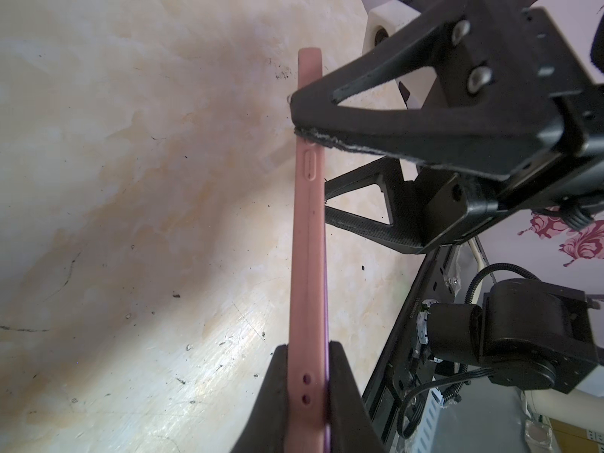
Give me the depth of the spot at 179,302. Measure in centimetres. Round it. About 16 centimetres.
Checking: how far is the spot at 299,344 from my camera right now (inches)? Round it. About 3 inches.
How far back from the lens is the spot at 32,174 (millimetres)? About 129 millimetres.
